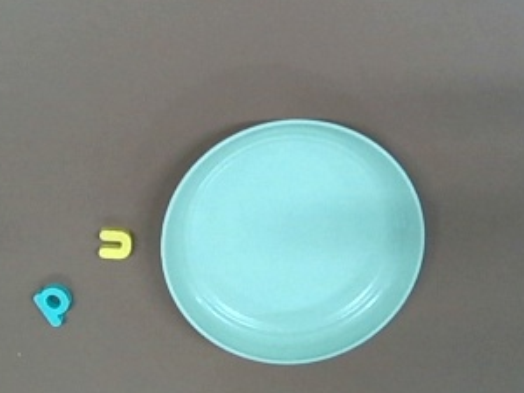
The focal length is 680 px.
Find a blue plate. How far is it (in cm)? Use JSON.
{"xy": [294, 227], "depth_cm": 52.5}
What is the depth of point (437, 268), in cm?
54.4
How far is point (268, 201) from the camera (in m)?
0.52
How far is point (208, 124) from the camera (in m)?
0.50
